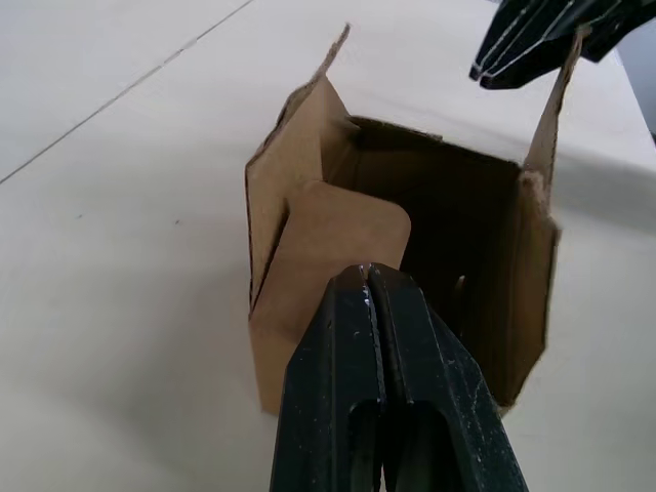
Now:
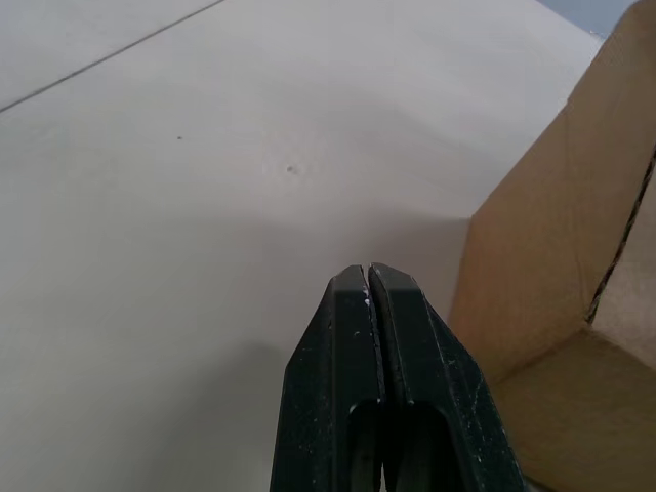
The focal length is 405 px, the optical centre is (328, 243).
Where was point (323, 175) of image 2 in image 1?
[200, 232]
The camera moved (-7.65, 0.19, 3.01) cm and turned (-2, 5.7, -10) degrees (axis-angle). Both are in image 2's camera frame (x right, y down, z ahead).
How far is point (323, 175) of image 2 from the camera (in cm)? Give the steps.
Match in image 1: (200, 232)
Lens distortion: small
With the camera's turn undone = (200, 232) rotated by (2, -5.7, 10) degrees = (159, 191)
Shift in x = 159 − 323 = -164 px
Pixels from centre = 159 − 328 = -169 px
Depth = (focal length × move right − pixels from centre × move ahead) / shift = (405 × (-7.65) − (-169) × 3.01) / (-164) = (-3098.25 − (-508.69)) / (-164) = -2589.56 / (-164) = 15.8 cm
